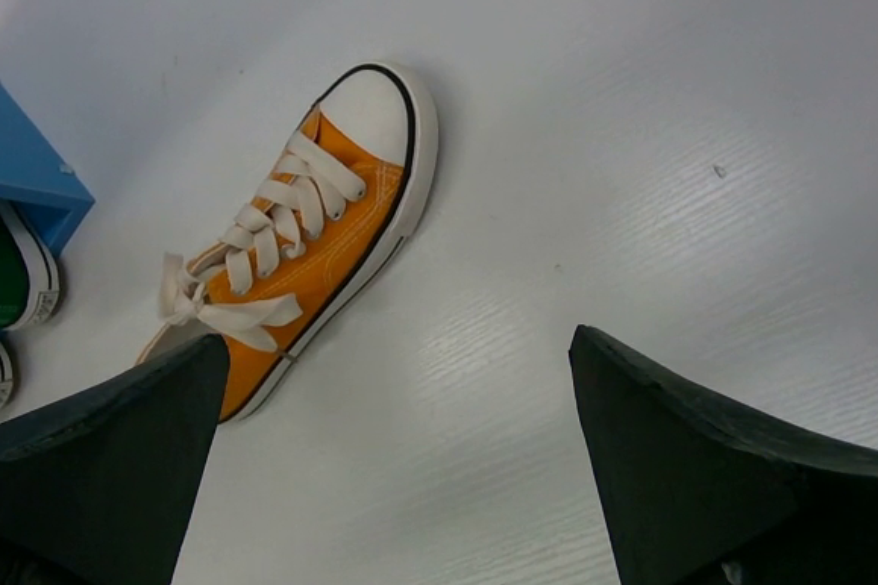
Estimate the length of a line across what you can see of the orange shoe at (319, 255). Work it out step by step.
Real size: about 7.6 cm
Opposite edges: (255, 199), (358, 290)
Apparent size = sqrt((358 - 255)^2 + (290 - 199)^2) = 137 px
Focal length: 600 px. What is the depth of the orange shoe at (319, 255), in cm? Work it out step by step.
Depth = focal length * real size / apparent size = 600 * 7.6 / 137 = 33.3 cm
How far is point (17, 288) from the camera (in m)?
0.414
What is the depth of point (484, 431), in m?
0.325
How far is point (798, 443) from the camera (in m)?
0.077
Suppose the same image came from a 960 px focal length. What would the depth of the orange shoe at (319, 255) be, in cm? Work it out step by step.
Depth = focal length * real size / apparent size = 960 * 7.6 / 137 = 53.3 cm
